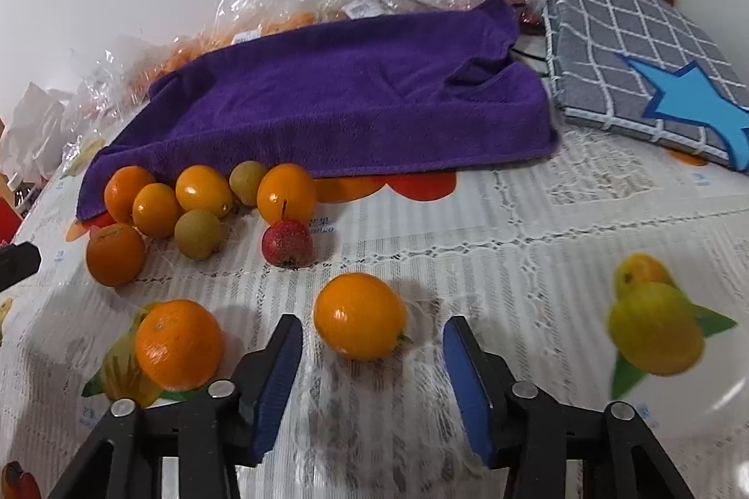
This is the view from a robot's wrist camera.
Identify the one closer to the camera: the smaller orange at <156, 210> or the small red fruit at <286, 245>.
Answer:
the small red fruit
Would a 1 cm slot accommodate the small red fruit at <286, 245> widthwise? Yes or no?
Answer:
no
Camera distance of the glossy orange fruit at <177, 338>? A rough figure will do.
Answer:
11 cm
